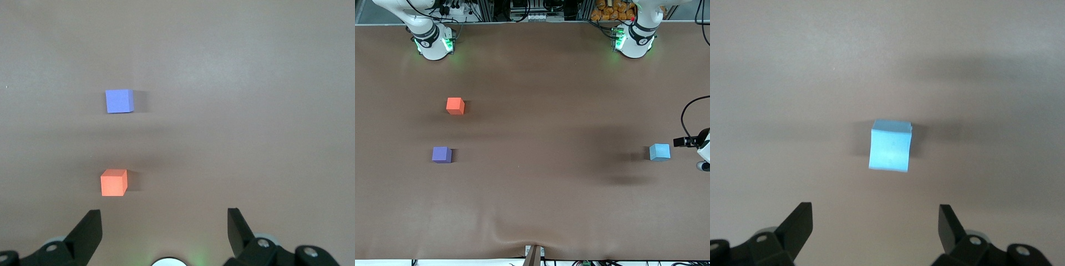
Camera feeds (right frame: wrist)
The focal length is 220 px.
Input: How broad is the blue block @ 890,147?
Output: 2.3 inches
